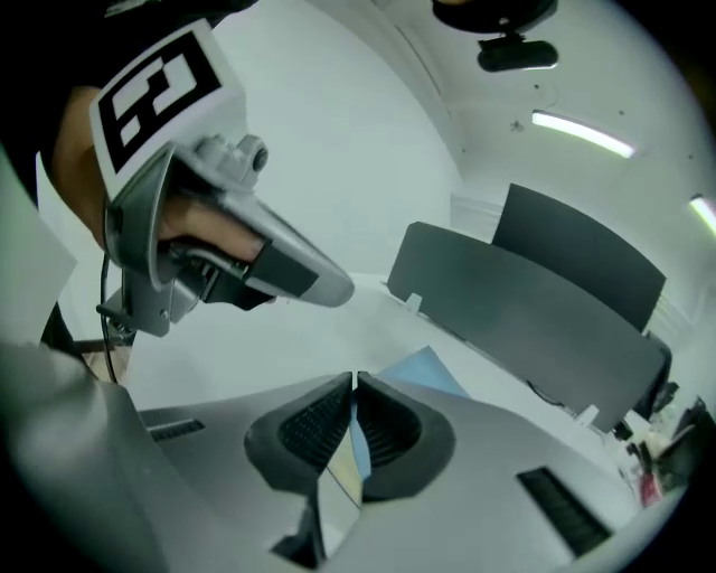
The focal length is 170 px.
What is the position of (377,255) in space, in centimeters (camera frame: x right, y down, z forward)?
(20.6, -37.1, 175.0)

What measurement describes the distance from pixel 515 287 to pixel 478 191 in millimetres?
3250

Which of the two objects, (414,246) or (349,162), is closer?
(414,246)

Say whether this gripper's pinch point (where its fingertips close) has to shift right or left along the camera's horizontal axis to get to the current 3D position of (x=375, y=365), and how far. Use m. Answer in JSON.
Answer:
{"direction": "right", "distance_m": 0.034}

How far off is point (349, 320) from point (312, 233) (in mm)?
961

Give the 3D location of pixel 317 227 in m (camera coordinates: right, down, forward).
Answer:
(-0.292, -0.450, 1.140)

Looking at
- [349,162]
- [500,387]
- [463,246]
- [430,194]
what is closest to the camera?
[500,387]

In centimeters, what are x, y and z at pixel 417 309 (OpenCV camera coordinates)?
(17.2, 5.4, 46.9)

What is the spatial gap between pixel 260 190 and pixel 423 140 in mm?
1830

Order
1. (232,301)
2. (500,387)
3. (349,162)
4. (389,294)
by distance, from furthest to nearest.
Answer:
(349,162)
(389,294)
(500,387)
(232,301)

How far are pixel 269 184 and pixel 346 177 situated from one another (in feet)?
1.863

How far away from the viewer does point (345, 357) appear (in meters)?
0.251

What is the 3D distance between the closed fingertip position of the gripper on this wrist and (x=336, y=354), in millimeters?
155

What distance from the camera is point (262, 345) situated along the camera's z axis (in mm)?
217

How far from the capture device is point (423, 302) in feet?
1.516

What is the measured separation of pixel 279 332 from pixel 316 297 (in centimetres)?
19.5

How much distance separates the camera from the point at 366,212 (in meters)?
1.387

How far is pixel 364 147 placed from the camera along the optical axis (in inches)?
42.06

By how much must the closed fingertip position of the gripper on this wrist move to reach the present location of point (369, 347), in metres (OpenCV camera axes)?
(0.028, 0.049, 0.187)

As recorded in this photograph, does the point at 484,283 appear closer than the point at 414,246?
Yes

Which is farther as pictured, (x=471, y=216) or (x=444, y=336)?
(x=471, y=216)

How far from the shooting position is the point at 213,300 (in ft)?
0.300

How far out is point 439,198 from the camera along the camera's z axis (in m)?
2.176

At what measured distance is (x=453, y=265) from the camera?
1.300ft

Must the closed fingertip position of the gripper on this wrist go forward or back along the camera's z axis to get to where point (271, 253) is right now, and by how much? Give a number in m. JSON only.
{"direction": "back", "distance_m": 0.041}

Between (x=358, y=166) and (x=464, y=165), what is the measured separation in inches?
111.18

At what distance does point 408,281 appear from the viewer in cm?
49.1
